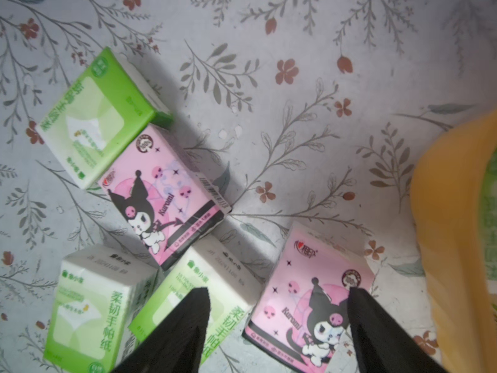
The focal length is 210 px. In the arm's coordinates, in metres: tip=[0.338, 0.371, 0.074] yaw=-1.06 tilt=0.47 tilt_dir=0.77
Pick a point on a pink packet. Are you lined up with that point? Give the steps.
Pink packet: pixel (307, 300)
Where the gripper would land: (285, 272)
Error right in the image: about 0.014 m
Error up in the image: about -0.015 m
Image right, in the arm's axes = (cos(yaw), sin(yaw)) = (cos(-1.06), sin(-1.06)) = (0.489, -0.872)
Image up, in the arm's axes = (-sin(yaw), cos(yaw)) = (0.872, 0.489)
Move = error right * image right + error up * image up = 0.014 * (0.489, -0.872) + (-0.015) * (0.872, 0.489) = (-0.006, -0.020) m
Target = tip + move = (0.338, 0.371) + (-0.006, -0.020) = (0.332, 0.351) m
Length of the move = sqrt((-0.006)^2 + (-0.020)^2) = 0.021 m
Lined up (within 0.02 m)? 0.021 >= 0.02, so no
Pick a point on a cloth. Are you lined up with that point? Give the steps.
Cloth: pixel (305, 97)
Where the gripper would land: (285, 272)
Error right in the image: about 0.010 m
Error up in the image: about 0.107 m
Image right, in the arm's axes = (cos(yaw), sin(yaw)) = (cos(-1.06), sin(-1.06)) = (0.489, -0.872)
Image up, in the arm's axes = (-sin(yaw), cos(yaw)) = (0.872, 0.489)
Move = error right * image right + error up * image up = 0.010 * (0.489, -0.872) + 0.107 * (0.872, 0.489) = (0.098, 0.044) m
Target = tip + move = (0.338, 0.371) + (0.098, 0.044) = (0.436, 0.415) m
Length of the move = sqrt(0.098^2 + 0.044^2) = 0.107 m
Lined up (within 0.02 m)? 0.107 >= 0.02, so no
